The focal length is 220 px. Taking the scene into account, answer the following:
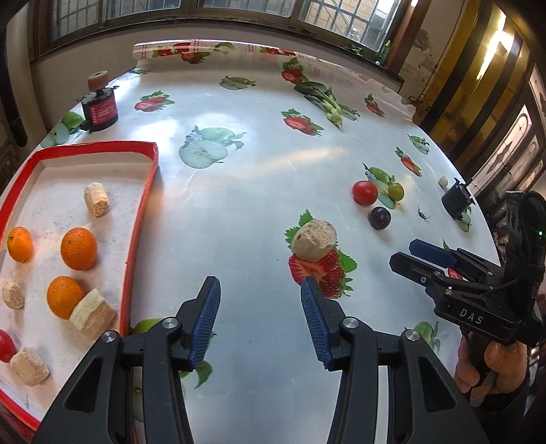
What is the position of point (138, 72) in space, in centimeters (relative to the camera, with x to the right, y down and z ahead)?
(-32.1, -37.2, 35.5)

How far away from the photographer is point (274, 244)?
0.199m

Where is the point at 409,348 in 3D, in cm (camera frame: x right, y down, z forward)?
(5.2, 4.6, 5.8)

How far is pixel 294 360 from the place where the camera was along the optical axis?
14.4cm

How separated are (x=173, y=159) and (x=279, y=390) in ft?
0.847

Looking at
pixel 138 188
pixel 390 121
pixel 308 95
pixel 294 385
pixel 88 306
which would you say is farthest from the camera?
pixel 390 121

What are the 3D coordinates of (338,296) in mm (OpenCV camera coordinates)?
(62, 69, 185)

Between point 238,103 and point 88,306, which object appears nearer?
point 88,306

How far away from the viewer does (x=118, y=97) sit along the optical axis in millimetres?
291

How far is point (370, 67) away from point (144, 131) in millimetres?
1353

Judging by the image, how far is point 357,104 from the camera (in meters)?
0.518

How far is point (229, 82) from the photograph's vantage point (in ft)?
1.308

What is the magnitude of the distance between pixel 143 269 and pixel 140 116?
260 millimetres

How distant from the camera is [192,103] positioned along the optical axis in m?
0.313

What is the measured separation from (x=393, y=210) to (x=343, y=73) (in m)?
0.447

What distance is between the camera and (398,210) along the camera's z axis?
0.939ft

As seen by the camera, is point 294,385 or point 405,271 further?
point 405,271

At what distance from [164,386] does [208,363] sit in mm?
102

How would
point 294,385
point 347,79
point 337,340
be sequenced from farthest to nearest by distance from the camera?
point 347,79
point 294,385
point 337,340

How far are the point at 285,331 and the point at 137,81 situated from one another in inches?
21.28

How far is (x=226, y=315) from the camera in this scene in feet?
0.499

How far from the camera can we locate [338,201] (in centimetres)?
25.7

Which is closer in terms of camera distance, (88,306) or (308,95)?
(88,306)
